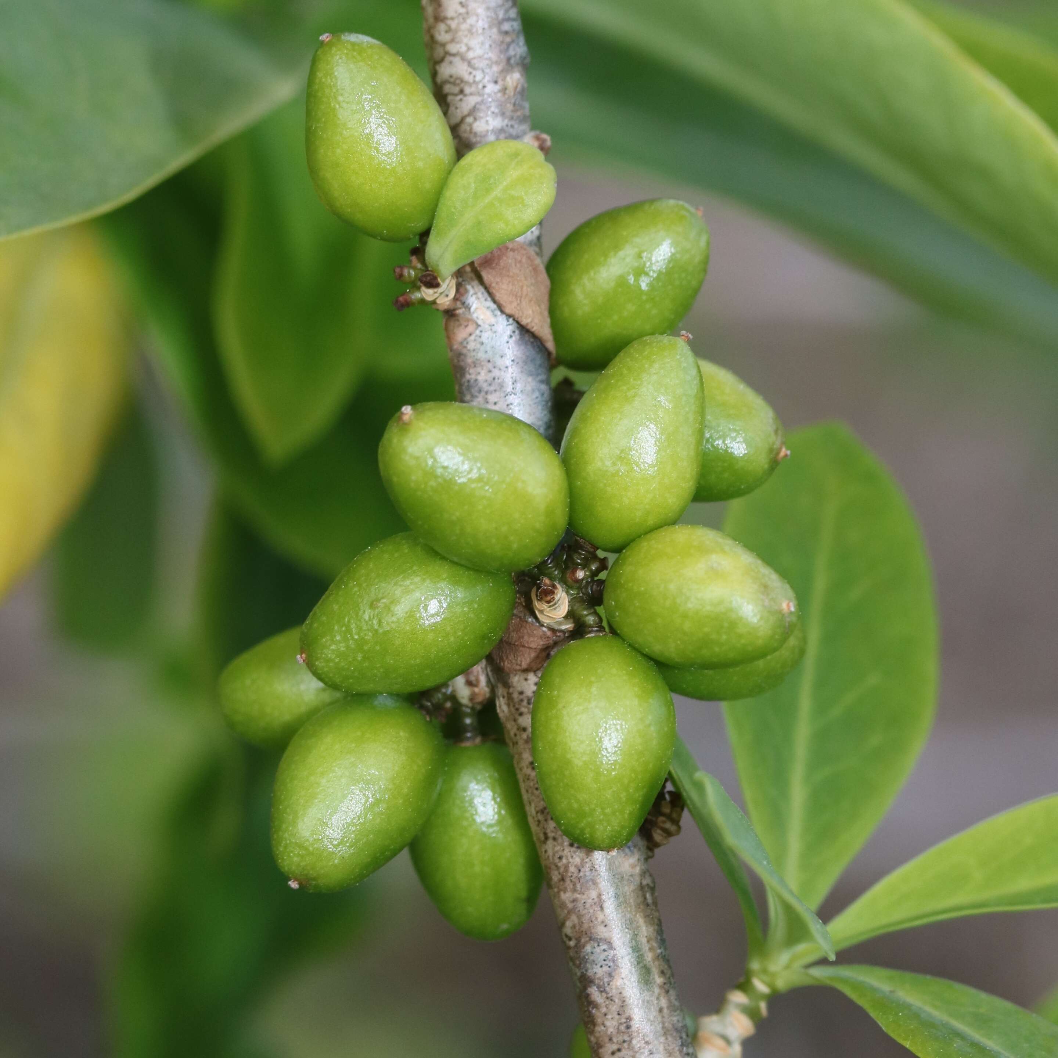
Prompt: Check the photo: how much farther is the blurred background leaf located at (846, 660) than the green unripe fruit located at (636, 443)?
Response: roughly 1.0 in

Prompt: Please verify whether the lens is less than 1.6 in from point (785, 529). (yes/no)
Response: no

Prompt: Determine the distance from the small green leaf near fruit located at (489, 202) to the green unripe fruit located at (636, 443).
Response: roughly 0.5 in

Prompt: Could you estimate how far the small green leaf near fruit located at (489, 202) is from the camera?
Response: roughly 2.9 in

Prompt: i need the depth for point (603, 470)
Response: roughly 2.9 in

